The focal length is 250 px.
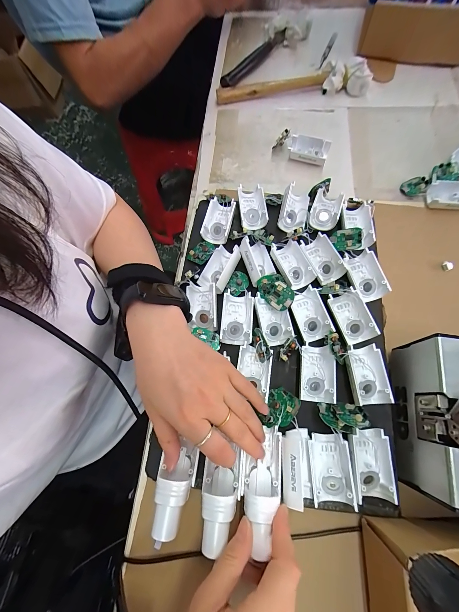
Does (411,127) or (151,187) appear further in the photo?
(151,187)

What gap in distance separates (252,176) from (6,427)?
1.310ft

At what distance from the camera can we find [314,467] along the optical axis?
225mm

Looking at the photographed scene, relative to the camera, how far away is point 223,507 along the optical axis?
0.197 m

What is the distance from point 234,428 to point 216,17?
0.737 m

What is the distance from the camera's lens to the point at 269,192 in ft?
1.203

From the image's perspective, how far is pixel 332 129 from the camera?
42.8 cm

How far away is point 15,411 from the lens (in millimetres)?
193

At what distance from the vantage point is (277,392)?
0.817 ft

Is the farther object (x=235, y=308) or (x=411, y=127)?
(x=411, y=127)

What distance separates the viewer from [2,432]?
0.615ft

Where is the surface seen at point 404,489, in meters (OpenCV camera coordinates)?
(0.163, 0.170, 0.223)

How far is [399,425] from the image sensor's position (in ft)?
0.765

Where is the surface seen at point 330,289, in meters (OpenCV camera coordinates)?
(0.115, -0.018, 0.280)

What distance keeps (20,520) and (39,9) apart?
0.869 meters

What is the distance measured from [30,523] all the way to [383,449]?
22.91 inches

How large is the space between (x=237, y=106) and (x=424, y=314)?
44.2 centimetres

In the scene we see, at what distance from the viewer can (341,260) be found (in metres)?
0.283

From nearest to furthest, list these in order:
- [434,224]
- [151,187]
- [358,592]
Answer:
[358,592], [434,224], [151,187]

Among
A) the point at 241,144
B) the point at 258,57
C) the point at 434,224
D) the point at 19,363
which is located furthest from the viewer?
the point at 258,57

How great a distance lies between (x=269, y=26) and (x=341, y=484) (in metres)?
0.719

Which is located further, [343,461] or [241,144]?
[241,144]

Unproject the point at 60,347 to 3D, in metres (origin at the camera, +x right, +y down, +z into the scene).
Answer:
(-0.142, 0.035, 0.213)
